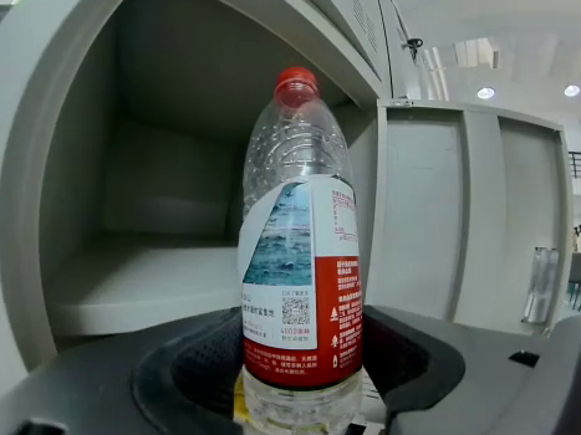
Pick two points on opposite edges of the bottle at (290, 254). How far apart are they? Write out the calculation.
Actual span ≈ 5.0 cm
Edges: (239, 256), (357, 252)
Apparent span = √((357 - 239)² + (256 - 252)²) = 118 px
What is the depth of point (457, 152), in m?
0.164
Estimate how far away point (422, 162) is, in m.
0.184
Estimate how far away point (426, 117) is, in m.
0.179
